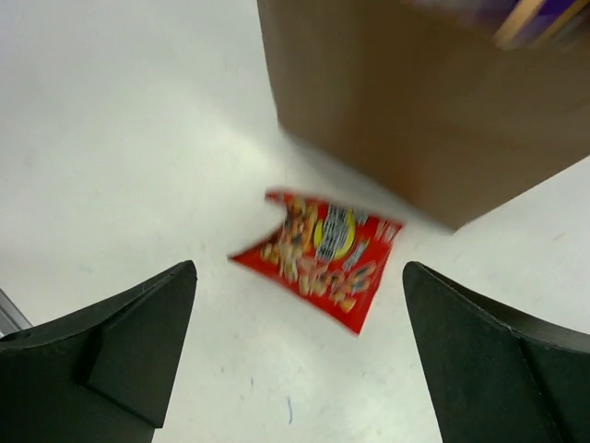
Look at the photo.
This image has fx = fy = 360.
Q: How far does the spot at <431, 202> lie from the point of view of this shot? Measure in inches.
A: Its depth is about 13.1 inches.
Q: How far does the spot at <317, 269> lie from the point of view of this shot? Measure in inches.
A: Its depth is about 13.6 inches.
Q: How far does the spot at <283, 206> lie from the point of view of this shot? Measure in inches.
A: Its depth is about 15.1 inches.
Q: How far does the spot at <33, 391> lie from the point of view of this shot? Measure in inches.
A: Its depth is about 2.4 inches.
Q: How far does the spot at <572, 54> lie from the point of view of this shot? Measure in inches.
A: Its depth is about 5.4 inches.
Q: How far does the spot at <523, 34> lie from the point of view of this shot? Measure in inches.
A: Its depth is about 5.6 inches.
